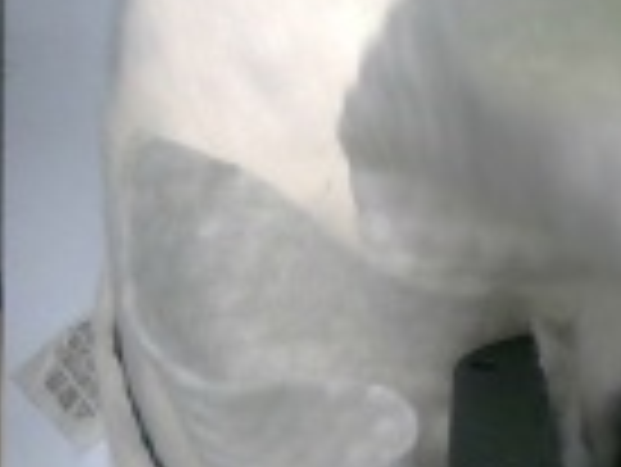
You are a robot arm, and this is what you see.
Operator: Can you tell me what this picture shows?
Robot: It is a blurry close-up of pale, whitish-grey curved shapes that fill most of the view, with a small patterned square at the left and a dark gap at the lower right.
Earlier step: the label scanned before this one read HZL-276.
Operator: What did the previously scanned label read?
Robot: The previously scanned label read HZL-276.
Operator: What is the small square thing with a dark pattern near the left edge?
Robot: It looks like a pale tag or label printed with a dark, blocky pattern.
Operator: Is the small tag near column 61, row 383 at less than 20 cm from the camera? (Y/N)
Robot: N.
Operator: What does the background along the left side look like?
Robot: It is a plain, pale bluish-grey surface.
